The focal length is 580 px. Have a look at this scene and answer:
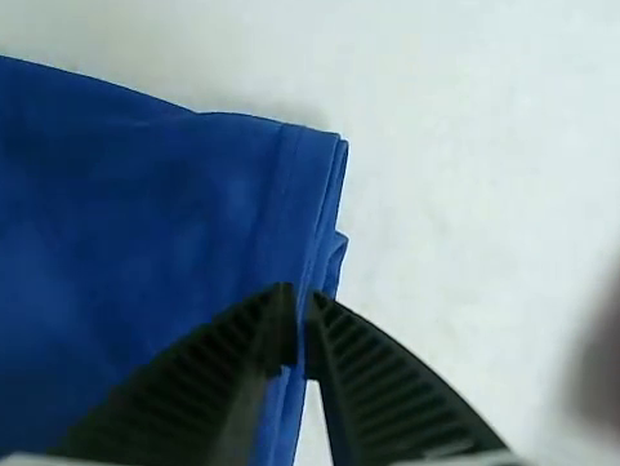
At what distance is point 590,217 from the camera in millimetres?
227

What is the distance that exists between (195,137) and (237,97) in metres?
0.03

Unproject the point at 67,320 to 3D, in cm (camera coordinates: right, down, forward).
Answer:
(-8.7, 3.1, 21.3)

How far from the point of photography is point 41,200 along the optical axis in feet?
0.71

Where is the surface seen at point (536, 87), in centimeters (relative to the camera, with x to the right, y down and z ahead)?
(9.1, -5.8, 23.0)

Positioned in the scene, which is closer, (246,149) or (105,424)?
(105,424)

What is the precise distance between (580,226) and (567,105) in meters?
0.05

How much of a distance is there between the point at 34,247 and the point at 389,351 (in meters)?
0.16

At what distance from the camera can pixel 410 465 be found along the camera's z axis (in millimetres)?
78

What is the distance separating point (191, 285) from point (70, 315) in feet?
0.15

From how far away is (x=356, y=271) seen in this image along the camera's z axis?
22.4cm

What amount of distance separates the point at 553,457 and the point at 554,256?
0.08 m

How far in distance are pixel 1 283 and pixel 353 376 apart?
0.543 feet

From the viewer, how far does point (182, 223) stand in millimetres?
209

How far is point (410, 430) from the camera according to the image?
0.09 meters

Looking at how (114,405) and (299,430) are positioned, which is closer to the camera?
(114,405)

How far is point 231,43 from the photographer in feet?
0.75

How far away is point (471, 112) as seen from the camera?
0.23 meters

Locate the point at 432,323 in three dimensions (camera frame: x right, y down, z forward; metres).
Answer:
(0.047, 0.035, 0.223)

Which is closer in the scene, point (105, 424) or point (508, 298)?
point (105, 424)

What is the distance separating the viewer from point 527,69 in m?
0.23
